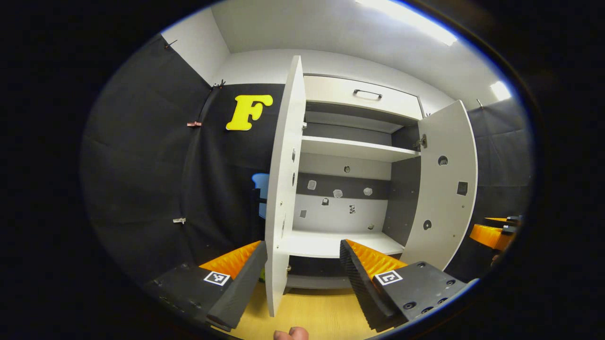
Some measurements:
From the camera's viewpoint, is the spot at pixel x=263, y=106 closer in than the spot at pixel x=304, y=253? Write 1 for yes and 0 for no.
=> 0
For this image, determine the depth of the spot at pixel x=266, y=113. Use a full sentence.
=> In this image, the depth of the spot at pixel x=266, y=113 is roughly 0.891m.
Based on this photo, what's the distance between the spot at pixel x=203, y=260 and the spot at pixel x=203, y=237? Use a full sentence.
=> The real-world distance between the spot at pixel x=203, y=260 and the spot at pixel x=203, y=237 is approximately 0.247m.
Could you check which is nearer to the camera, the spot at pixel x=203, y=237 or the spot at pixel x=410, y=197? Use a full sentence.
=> In this photo, of the spot at pixel x=203, y=237 and the spot at pixel x=410, y=197, the one closer to the camera is the spot at pixel x=410, y=197.
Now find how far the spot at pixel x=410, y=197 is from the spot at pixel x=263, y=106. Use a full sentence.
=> As the crow flies, the spot at pixel x=263, y=106 to the spot at pixel x=410, y=197 is 1.019m.
